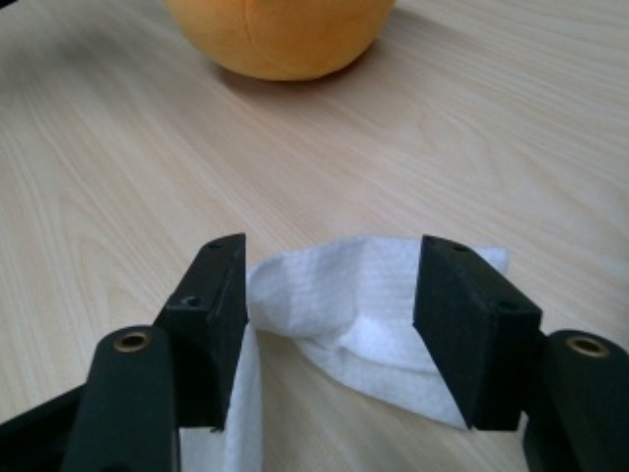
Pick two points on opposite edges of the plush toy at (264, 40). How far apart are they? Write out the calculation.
True span ≈ 10.2 cm
Endpoints: (189, 40), (372, 40)
Apparent span = 372 − 189 = 183 px
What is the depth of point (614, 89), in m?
0.212
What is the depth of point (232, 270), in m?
0.089
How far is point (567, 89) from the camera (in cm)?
21.9
